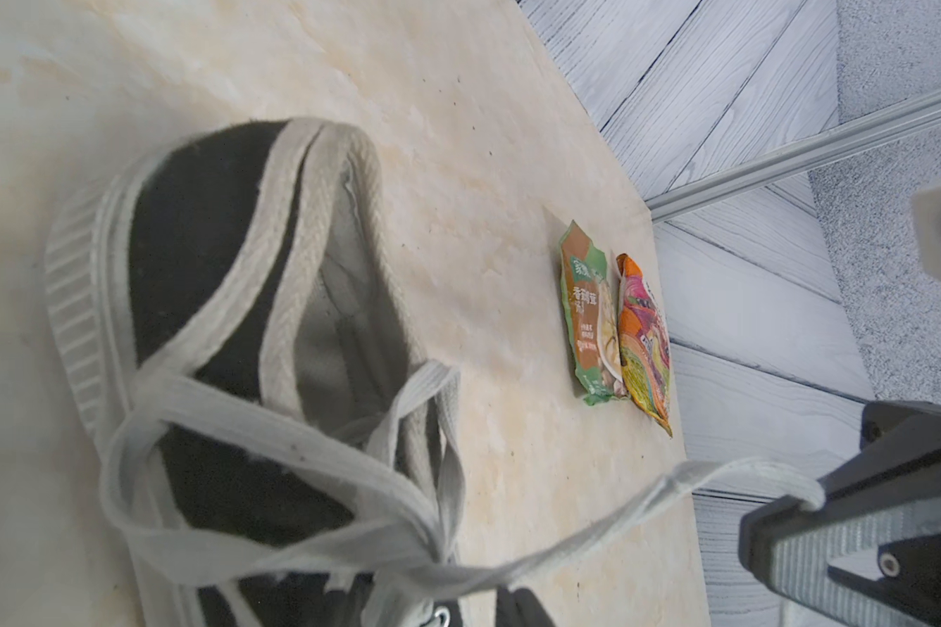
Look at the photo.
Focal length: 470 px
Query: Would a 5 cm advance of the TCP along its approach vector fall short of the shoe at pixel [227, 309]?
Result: nope
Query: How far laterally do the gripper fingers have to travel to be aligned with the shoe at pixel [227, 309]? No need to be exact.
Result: Close to 4 cm to the left.
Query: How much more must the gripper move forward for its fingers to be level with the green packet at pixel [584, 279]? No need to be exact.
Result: Around 33 cm forward.
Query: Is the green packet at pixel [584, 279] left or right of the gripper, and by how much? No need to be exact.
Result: Around 15 cm to the right.
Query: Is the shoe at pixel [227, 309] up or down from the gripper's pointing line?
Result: It's up.
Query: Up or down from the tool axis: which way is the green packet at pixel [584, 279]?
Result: Shift down.
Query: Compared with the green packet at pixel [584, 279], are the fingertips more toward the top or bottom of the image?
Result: The fingertips are nearer the bottom of the image than the green packet at pixel [584, 279].
